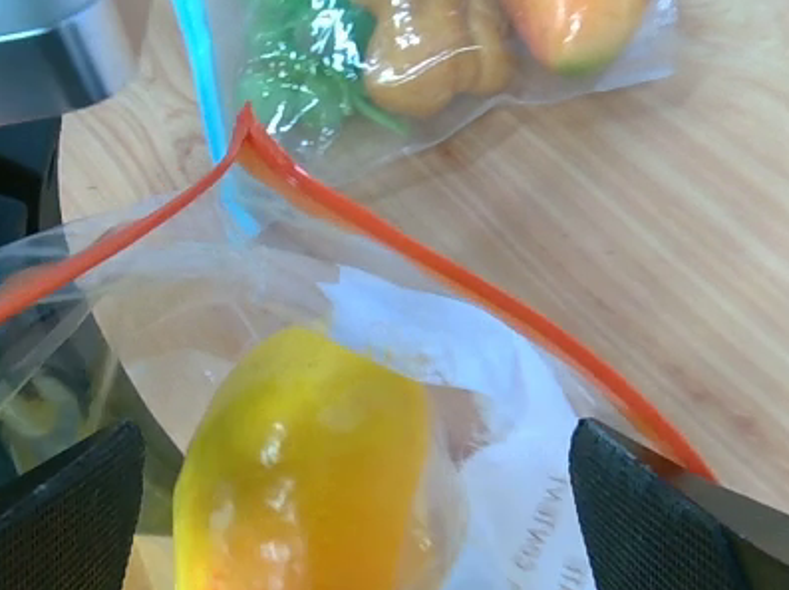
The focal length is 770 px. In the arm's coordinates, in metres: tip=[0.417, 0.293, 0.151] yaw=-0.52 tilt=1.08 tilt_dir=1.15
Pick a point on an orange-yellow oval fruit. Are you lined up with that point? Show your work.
Orange-yellow oval fruit: at (295, 503)
Going straight down, the gripper lands at: (376, 454)
Error right in the image ≈ -0.016 m
Error up in the image ≈ -0.012 m
Image right, in the arm's axes = (cos(yaw), sin(yaw)) = (cos(-0.52), sin(-0.52)) = (0.868, -0.497)
Image up, in the arm's axes = (-sin(yaw), cos(yaw)) = (0.497, 0.868)
Move = error right × image right + error up × image up = -0.016 × (0.868, -0.497) + (-0.012) × (0.497, 0.868) = (-0.020, -0.002) m
New position = tip + move = (0.417, 0.293) + (-0.020, -0.002) = (0.397, 0.291) m
Length of the move = √((-0.020)² + (-0.002)²) = 0.02010 m
Lined up (within 0.02 m)? 0.02010 ≥ 0.02, so no
